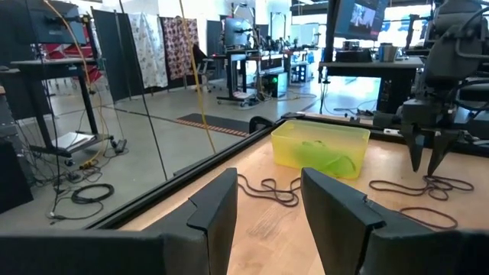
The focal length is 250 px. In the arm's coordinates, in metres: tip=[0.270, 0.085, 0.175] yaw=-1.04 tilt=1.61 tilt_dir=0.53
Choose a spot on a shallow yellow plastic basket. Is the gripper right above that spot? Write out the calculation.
Shallow yellow plastic basket: pixel (323, 146)
Where the gripper would land: below the picture
Gap right in the picture: about 0.132 m
Gap up in the picture: about 0.343 m
Picture right, in the arm's axes = (cos(yaw), sin(yaw)) = (cos(-1.04), sin(-1.04)) = (0.506, -0.862)
Picture up, in the arm's axes = (-sin(yaw), cos(yaw)) = (0.862, 0.506)
Move = gap right * picture right + gap up * picture up = 0.132 * (0.506, -0.862) + 0.343 * (0.862, 0.506) = (0.362, 0.060) m
Goal = tip + move = (0.270, 0.085) + (0.362, 0.060) = (0.632, 0.145) m
Distance to move = sqrt(0.362^2 + 0.060^2) = 0.367 m
Lined up (within 0.02 m)? 0.367 >= 0.02, so no
